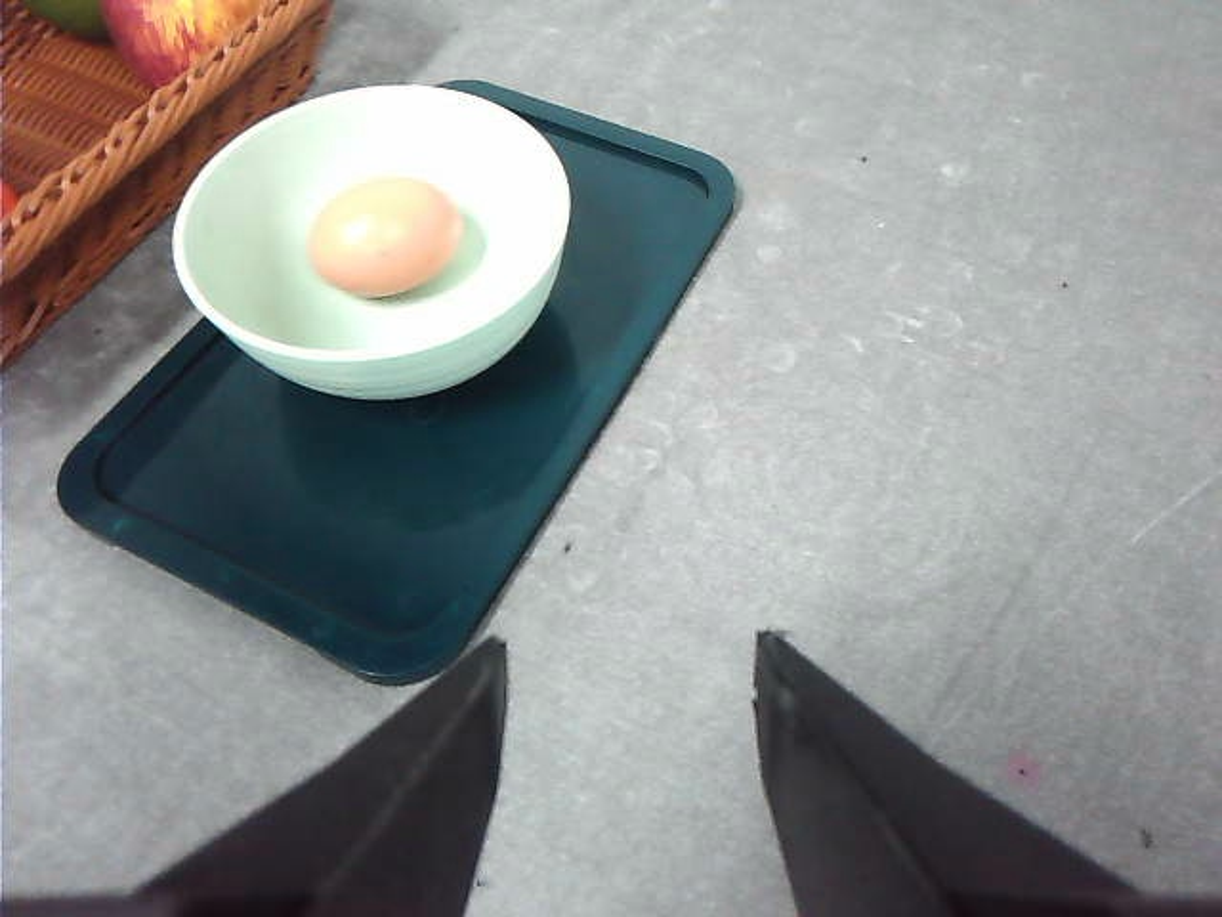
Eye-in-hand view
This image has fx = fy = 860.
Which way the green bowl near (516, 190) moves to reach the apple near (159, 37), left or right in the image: left.
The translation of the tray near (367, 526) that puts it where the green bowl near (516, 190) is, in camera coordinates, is 5 centimeters right, 12 centimeters up and 3 centimeters forward.
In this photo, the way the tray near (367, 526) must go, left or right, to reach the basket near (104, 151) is left.
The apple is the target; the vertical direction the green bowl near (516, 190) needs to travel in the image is up.
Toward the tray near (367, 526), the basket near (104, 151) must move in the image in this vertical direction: down.
